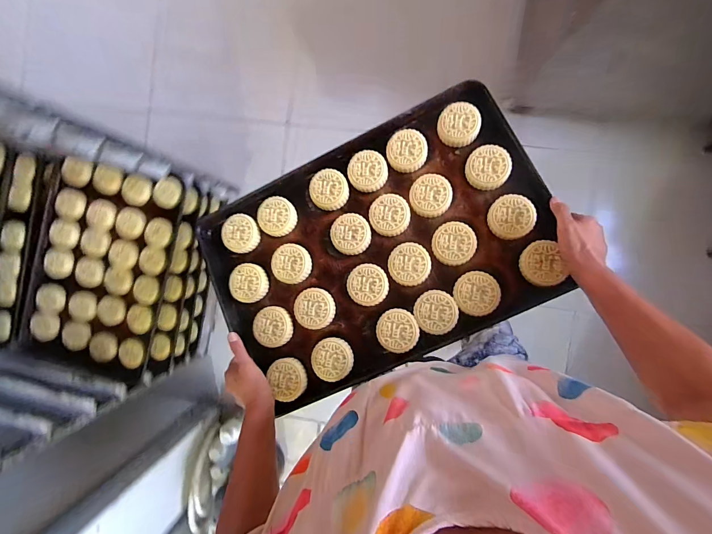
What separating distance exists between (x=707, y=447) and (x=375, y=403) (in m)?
0.258

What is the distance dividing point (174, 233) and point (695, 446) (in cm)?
105.3

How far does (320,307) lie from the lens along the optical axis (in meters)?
0.601

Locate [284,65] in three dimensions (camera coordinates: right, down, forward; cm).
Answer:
(-29.1, -81.6, 137.7)

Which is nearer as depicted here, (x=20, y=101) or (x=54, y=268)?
(x=20, y=101)

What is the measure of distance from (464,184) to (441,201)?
2.39 inches

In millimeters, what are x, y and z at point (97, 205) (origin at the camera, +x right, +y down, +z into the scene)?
(-737, -176, 970)

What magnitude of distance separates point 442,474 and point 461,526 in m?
0.036

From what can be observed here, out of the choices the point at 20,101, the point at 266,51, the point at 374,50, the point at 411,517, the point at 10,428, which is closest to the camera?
the point at 411,517

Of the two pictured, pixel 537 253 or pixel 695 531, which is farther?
pixel 537 253

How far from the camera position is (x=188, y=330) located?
1.154 m

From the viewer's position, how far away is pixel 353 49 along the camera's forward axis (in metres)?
1.502

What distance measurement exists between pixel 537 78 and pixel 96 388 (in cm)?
176.6

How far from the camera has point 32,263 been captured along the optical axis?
98.5 cm

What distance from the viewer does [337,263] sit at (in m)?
0.630

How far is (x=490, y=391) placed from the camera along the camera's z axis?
32.5cm

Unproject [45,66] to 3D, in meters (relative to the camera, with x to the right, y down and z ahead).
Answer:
(-1.397, -0.900, 1.527)

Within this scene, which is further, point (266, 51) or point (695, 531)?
point (266, 51)

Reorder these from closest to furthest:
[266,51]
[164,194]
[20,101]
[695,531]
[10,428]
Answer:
[695,531]
[20,101]
[10,428]
[164,194]
[266,51]

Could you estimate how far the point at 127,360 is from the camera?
0.962 m

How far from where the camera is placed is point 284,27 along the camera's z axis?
4.451 feet

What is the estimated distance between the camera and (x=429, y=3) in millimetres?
1477
